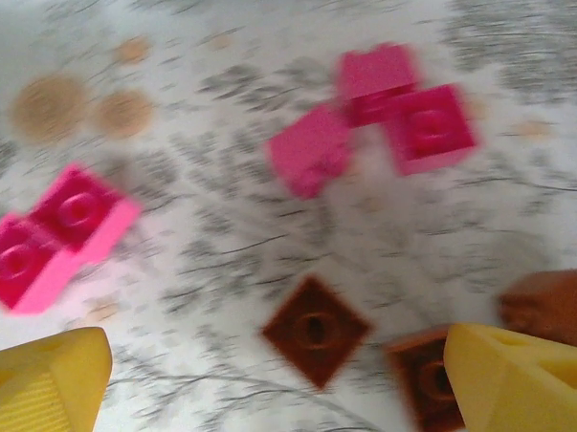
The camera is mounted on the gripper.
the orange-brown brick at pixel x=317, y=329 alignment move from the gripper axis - Right by 2 cm and down by 3 cm.
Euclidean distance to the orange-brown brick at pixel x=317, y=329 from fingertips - 5 cm.
